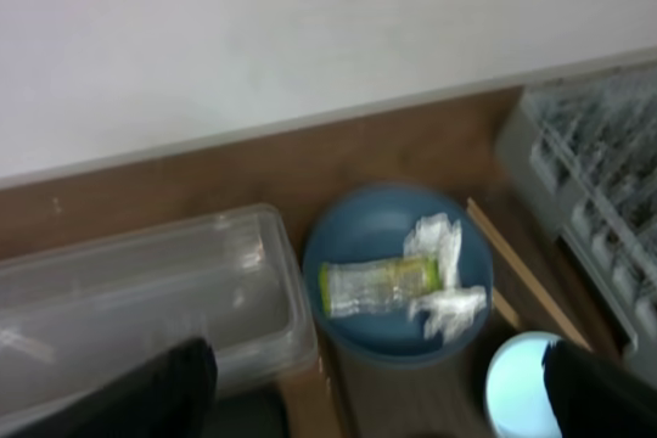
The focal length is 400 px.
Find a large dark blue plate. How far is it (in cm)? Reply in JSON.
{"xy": [360, 231], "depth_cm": 47.8}
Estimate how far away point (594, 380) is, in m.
0.079
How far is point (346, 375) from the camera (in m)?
0.405
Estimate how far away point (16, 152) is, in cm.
45.3
